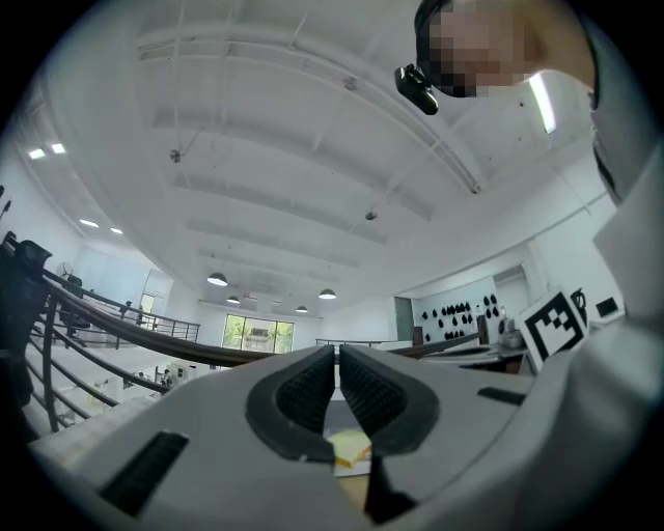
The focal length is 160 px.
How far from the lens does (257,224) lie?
151.32 inches

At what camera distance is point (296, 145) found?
212.3 centimetres

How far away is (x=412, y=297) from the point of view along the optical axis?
504.0 cm

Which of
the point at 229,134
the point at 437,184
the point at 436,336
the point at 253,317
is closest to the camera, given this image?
the point at 229,134

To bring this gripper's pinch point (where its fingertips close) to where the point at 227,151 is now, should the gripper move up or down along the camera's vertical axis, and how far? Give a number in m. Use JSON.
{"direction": "up", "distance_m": 2.076}

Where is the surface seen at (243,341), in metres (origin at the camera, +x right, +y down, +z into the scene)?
(-3.823, 3.234, 5.707)

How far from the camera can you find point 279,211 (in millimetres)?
3477

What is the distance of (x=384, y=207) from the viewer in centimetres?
332.9

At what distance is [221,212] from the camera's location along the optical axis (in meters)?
3.369

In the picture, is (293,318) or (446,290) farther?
(293,318)

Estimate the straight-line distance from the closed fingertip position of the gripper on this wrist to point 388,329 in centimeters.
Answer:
504.9

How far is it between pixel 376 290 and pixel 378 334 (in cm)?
143.2

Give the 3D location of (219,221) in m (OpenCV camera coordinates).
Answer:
(-3.110, -1.200, 3.632)

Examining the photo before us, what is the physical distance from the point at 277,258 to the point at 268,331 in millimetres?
3531

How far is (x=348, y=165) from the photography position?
2.456m

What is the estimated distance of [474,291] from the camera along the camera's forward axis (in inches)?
141.30

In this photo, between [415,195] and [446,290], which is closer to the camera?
[415,195]

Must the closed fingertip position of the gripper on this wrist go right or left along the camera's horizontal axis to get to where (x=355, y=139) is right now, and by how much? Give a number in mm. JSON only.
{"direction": "right", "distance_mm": 322}

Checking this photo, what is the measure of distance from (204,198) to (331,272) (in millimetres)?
4574

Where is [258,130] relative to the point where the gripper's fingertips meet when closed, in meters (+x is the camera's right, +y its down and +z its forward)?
(-1.167, -2.152, 1.728)

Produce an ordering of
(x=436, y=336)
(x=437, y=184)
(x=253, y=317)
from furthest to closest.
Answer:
1. (x=253, y=317)
2. (x=436, y=336)
3. (x=437, y=184)

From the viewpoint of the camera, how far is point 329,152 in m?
2.258

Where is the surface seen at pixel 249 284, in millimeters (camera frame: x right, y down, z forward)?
(-3774, 866, 6502)

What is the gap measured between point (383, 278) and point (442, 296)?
2.087 metres

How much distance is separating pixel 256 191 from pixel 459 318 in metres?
6.285

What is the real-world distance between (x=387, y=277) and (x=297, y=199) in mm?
3394
